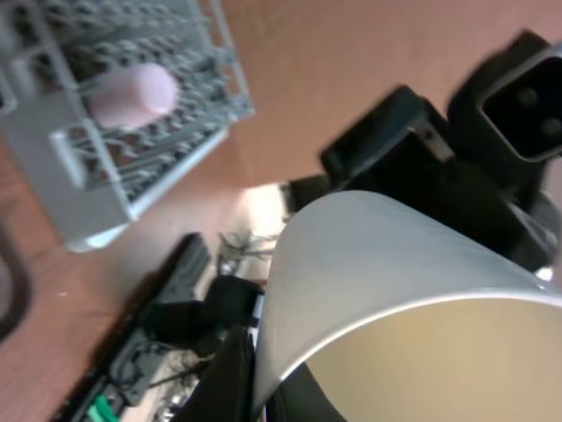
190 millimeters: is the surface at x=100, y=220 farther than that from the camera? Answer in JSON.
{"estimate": true}

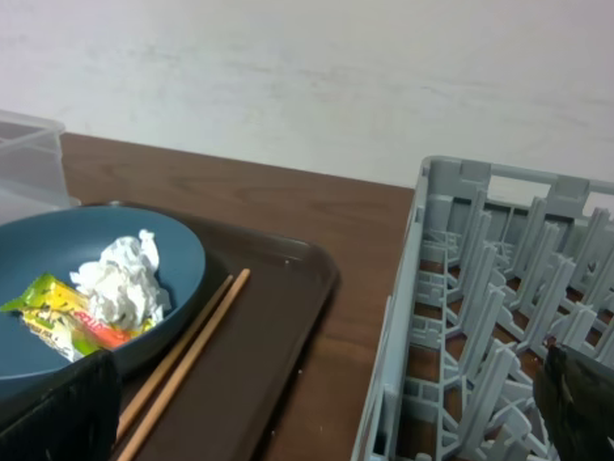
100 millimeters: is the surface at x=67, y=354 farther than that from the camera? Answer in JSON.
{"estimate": true}

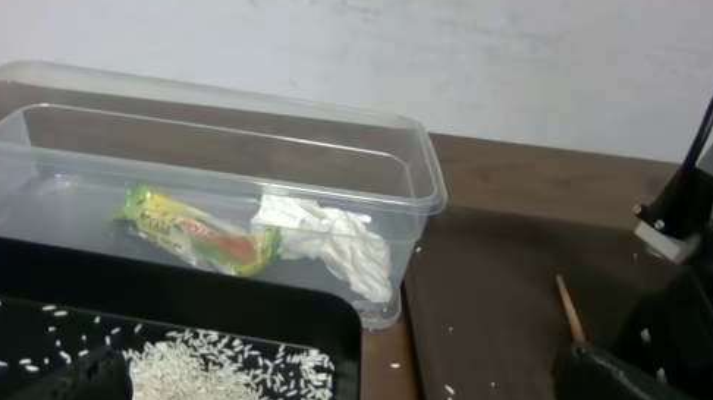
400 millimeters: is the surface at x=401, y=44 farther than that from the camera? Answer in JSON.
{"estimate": true}

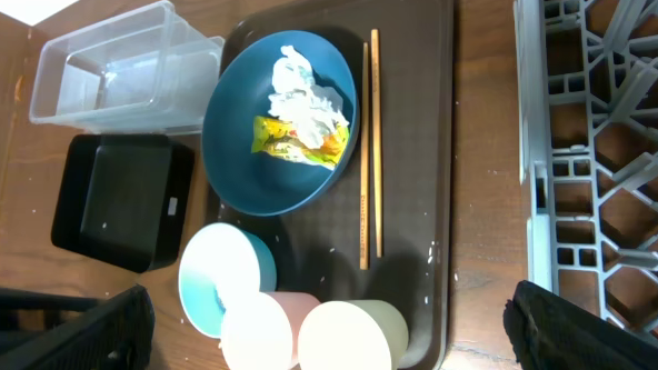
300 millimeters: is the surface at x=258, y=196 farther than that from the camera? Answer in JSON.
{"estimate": true}

